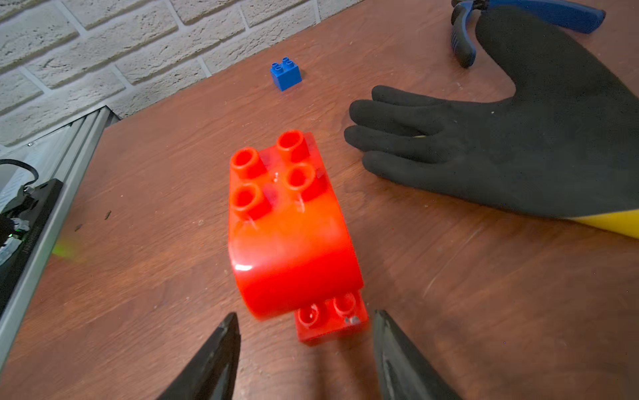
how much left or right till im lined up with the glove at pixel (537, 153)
Right 13.7 centimeters
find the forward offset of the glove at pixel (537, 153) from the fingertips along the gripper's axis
6.9 centimeters
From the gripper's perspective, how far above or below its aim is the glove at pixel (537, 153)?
Up 4.9 centimeters
